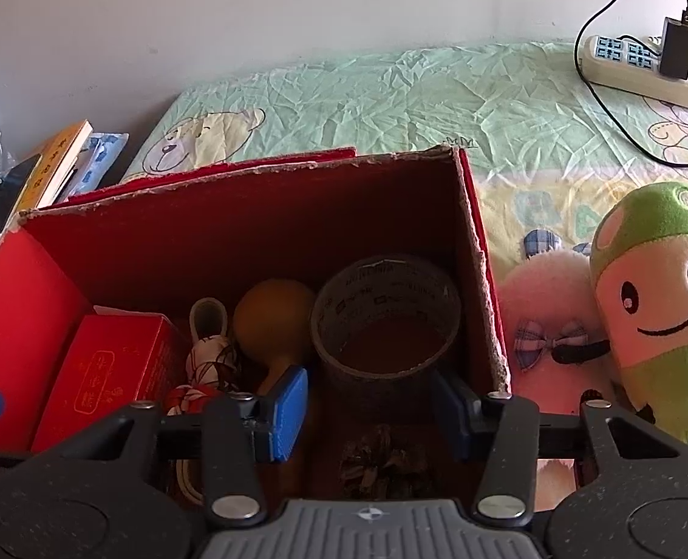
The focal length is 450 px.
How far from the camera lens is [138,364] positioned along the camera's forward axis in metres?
0.25

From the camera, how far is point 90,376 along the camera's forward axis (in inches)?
10.04

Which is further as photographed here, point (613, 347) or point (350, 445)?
point (350, 445)

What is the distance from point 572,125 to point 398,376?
1.127 ft

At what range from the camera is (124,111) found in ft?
2.12

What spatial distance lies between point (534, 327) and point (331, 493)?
0.14m

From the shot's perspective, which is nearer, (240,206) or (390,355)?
(240,206)

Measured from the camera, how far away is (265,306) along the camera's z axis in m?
0.26

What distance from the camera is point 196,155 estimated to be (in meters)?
0.47

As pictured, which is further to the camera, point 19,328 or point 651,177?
point 651,177

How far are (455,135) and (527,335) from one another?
26.1 centimetres

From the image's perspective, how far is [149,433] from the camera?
0.08 m

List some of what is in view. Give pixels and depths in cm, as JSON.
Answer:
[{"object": "open red cardboard box", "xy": [13, 314], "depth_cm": 23.9}, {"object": "brown gourd", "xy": [271, 314], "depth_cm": 25.7}, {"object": "green bedsheet", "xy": [432, 102], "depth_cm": 46.2}, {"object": "red gift packet", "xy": [110, 369], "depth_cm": 25.6}, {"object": "pine cone", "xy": [386, 463], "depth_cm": 20.0}, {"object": "charger", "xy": [678, 49], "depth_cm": 34.5}]

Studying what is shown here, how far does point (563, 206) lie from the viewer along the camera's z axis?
0.33m

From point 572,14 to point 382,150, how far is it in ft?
1.20

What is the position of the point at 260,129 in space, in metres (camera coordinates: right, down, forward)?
(-0.096, -0.168, 0.485)

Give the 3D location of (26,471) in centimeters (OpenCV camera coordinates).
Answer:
(-5.3, 3.2, 5.7)

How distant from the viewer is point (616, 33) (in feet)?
1.58
